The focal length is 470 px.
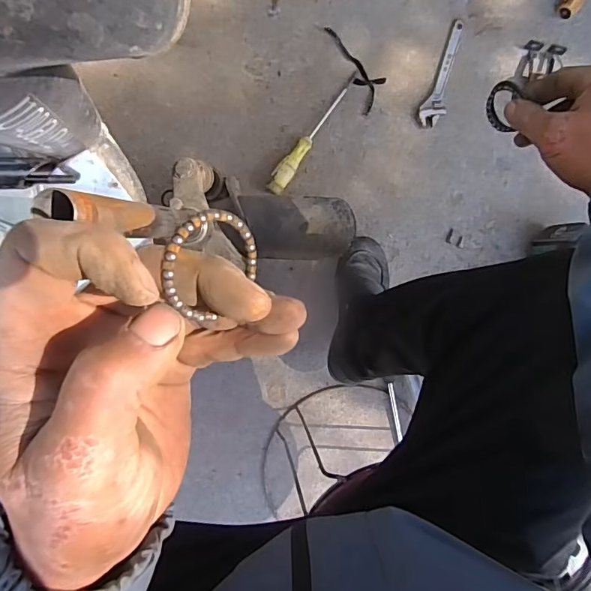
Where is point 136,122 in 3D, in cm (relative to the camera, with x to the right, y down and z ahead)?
(-26.6, -28.8, 77.7)

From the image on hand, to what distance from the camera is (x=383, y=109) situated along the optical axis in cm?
82.8

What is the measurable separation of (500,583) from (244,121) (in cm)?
74.1

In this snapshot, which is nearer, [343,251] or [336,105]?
[343,251]

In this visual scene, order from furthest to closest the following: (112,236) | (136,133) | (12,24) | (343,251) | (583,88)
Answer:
(136,133), (343,251), (583,88), (112,236), (12,24)

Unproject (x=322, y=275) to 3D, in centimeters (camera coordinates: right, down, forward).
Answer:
(4.8, -3.5, 82.5)

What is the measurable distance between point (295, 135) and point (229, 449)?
1.855 ft

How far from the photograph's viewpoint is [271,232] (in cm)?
60.5

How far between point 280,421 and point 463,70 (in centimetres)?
71.5

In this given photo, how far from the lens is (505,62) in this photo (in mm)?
848

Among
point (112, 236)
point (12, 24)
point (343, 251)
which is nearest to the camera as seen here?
point (12, 24)

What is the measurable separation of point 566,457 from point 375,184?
0.58 metres

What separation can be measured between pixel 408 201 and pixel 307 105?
0.25m

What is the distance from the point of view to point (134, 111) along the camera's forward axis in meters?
0.78

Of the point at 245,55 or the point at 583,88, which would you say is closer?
the point at 583,88

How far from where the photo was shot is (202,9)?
77.4 centimetres

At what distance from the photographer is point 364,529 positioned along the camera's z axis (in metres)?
0.30

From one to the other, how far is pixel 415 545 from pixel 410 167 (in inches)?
27.53

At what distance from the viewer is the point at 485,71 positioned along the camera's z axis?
84.3 cm

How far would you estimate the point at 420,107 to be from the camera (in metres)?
0.83

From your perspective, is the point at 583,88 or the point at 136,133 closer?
the point at 583,88

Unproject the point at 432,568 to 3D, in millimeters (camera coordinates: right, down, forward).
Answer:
(74, 148, 253)

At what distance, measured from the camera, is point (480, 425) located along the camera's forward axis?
1.371 feet
